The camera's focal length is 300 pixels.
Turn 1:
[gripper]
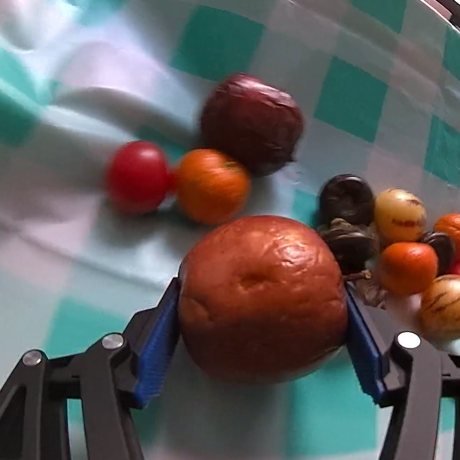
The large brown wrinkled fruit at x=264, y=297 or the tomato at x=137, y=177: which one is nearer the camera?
large brown wrinkled fruit
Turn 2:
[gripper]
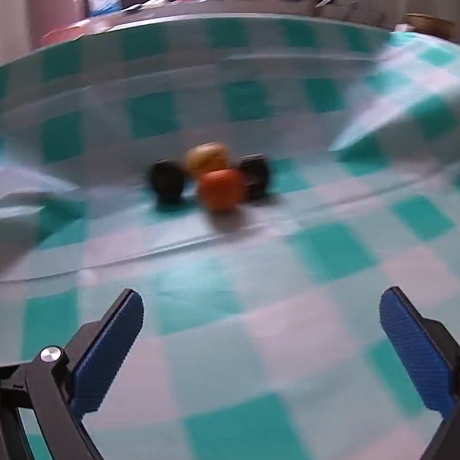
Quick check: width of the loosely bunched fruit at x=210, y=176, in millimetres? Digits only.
43
